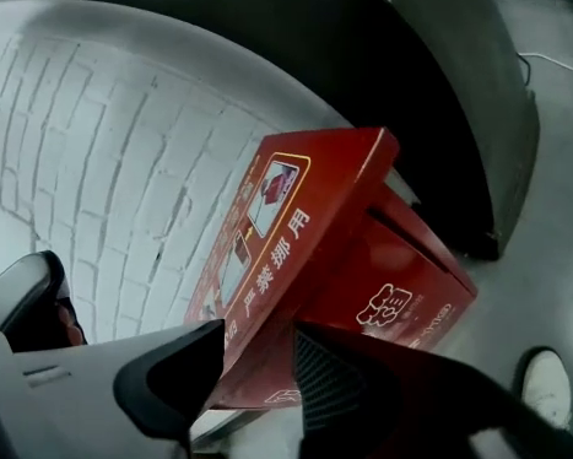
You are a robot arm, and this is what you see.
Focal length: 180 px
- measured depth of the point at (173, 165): 27 centimeters
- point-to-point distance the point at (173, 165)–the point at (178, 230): 12 centimeters
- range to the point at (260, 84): 25 centimeters
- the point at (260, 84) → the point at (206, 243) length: 30 centimeters
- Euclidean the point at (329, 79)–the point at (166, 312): 58 centimeters
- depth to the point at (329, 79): 25 centimeters
